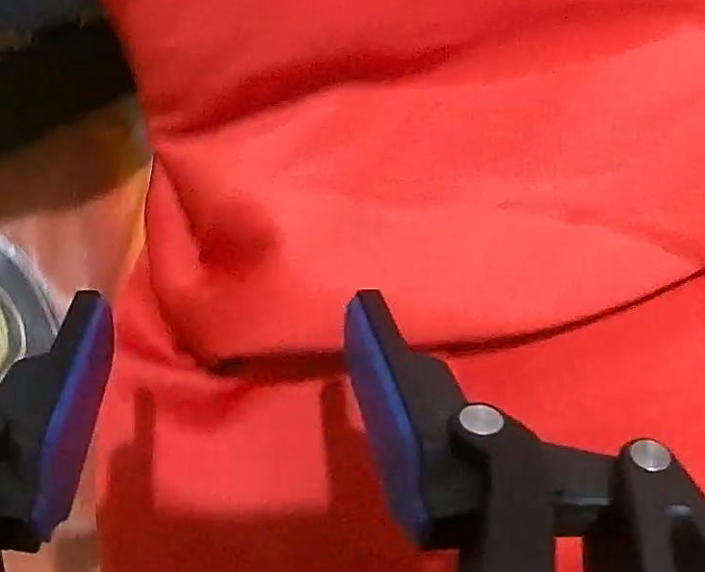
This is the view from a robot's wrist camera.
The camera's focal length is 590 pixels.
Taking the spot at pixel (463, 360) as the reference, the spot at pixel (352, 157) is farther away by 0.03 metres.
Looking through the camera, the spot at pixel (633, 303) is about 0.18 metres away.
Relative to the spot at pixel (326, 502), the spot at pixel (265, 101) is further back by 0.05 metres.
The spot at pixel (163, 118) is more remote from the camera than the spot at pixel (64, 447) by 0.13 metres.
